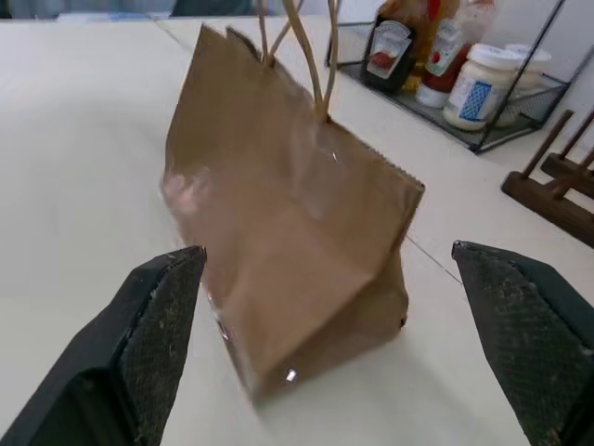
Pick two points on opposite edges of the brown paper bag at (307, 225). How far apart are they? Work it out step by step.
Physical span ≈ 22.4 cm
Edge pixels: (227, 35), (361, 351)
Span in the image = sqrt((361 - 227)^2 + (351 - 35)^2) = 343 px
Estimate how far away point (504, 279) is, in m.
0.079
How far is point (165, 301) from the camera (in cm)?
7.4
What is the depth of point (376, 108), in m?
0.533
